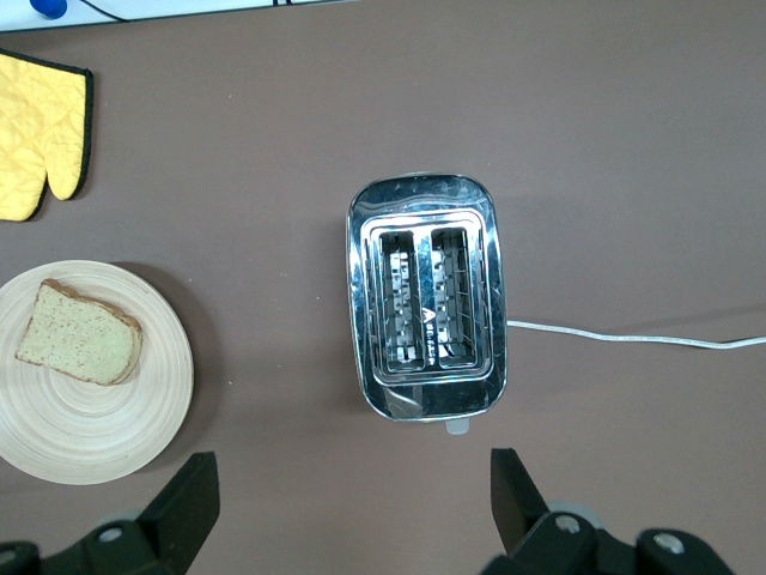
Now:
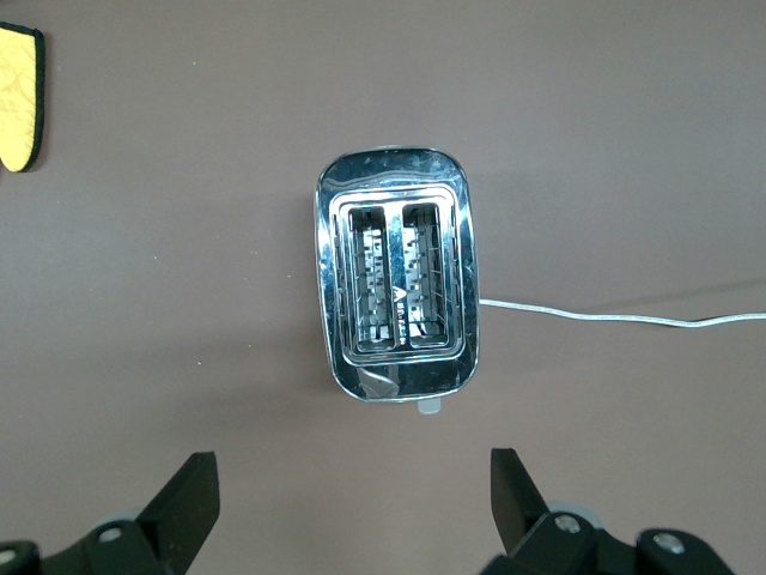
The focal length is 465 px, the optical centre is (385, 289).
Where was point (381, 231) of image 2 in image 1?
[407, 254]
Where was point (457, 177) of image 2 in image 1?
[484, 202]
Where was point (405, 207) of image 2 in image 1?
[433, 231]
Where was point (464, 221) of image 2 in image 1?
[492, 244]
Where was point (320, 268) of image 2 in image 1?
[351, 290]
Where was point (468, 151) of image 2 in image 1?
[492, 175]
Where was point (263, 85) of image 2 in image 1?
[295, 115]
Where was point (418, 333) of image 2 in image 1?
[446, 354]
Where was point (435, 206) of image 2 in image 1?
[462, 230]
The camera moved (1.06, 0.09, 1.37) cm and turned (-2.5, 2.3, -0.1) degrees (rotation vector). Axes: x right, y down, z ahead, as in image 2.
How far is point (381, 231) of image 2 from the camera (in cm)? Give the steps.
Match in image 1: (407, 254)
Lens distortion: small
Without the rotation = (407, 254) rotated by (2.5, -2.3, 0.1) degrees = (388, 234)
Parallax in x = 388 − 381 = 7 px, too small to triangulate
Depth ≈ 47.5 cm
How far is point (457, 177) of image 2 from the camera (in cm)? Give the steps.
Match in image 1: (484, 202)
Lens distortion: small
Without the rotation = (484, 202) rotated by (2.5, -2.3, 0.1) degrees = (466, 182)
Parallax in x = 466 − 457 = 9 px, too small to triangulate
Depth ≈ 43.9 cm
